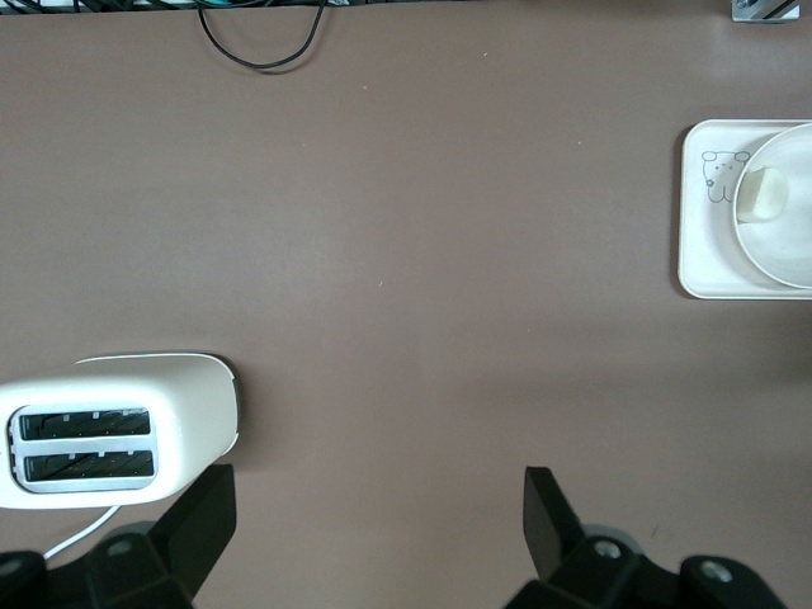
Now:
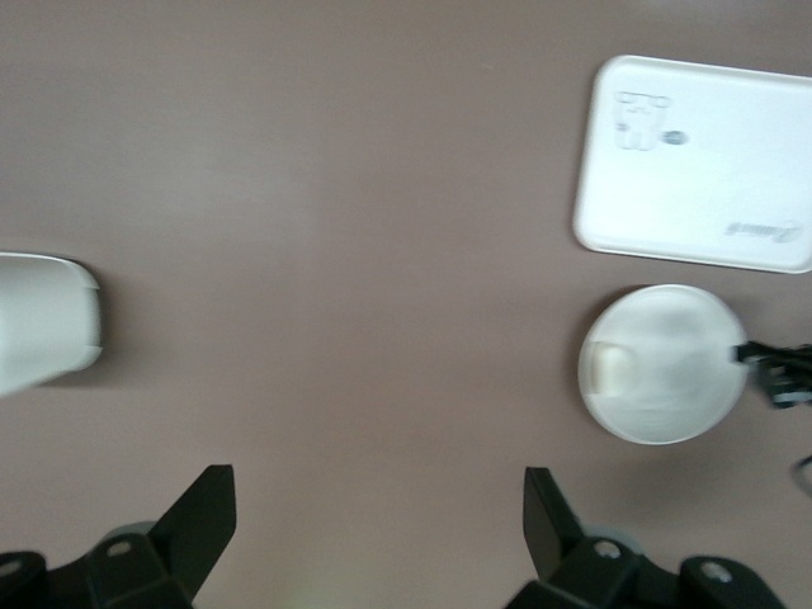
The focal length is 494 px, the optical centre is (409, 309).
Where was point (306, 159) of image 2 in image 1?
[423, 240]
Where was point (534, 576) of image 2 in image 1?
on the gripper
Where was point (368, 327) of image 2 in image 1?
[492, 391]
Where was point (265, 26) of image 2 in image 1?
[378, 128]
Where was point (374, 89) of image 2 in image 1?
[480, 172]
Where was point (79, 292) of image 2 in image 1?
[226, 383]
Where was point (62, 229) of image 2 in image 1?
[203, 325]
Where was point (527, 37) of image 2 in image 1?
[613, 113]
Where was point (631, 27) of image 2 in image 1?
[707, 94]
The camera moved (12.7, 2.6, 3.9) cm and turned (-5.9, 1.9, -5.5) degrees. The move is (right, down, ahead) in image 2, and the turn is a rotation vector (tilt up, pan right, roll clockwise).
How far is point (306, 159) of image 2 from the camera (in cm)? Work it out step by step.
Match in image 1: (423, 240)
Lens distortion: small
Corrected for the turn = (423, 240) rotated by (5.9, -1.9, 5.5) degrees = (416, 188)
Disparity in x = 416 − 306 = 110 px
Pixels from centre = 416 − 409 = 7 px
Depth = (focal length × move right − pixels from centre × move ahead) / disparity = (494 × 12.7 − 7 × 3.9) / 110 = (6273.8 − 27.3) / 110 = 6246.5 / 110 = 56.8 cm
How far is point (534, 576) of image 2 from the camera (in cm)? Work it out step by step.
Match in image 1: it moves with the camera, so can't triangulate
Estimated depth ≈ 65.1 cm
